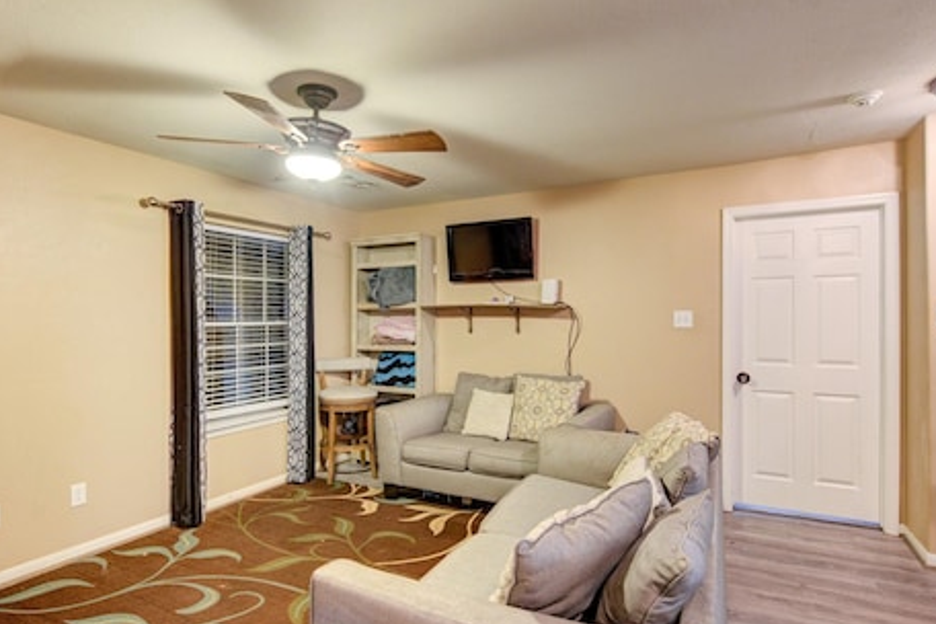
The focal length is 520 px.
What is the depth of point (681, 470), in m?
1.94
